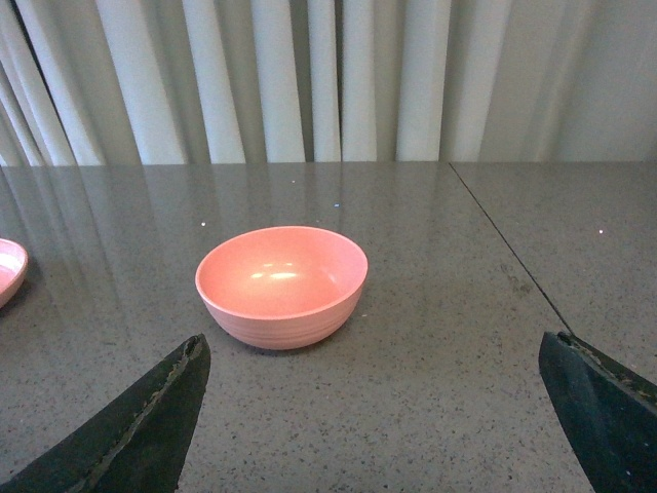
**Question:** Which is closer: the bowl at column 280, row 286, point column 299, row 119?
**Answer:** the bowl at column 280, row 286

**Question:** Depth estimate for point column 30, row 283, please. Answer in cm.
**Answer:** About 40.7 centimetres from the camera.

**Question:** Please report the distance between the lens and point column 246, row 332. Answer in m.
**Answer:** Estimated at 0.291 metres.

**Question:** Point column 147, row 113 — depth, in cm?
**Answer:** Roughly 67.9 centimetres from the viewpoint.

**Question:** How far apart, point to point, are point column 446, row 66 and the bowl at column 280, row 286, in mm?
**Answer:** Estimated: 497 millimetres.

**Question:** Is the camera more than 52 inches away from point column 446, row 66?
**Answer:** no

